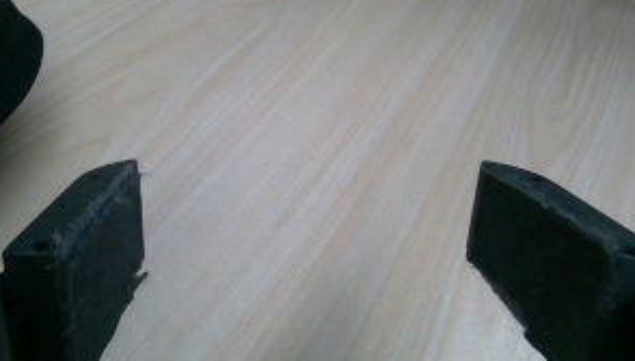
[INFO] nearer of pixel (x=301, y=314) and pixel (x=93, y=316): pixel (x=93, y=316)
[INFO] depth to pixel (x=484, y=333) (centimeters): 17
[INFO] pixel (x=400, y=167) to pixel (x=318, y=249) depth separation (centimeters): 3
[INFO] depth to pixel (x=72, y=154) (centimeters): 19
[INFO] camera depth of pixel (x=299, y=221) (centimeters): 19
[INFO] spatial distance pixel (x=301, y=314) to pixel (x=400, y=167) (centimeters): 8
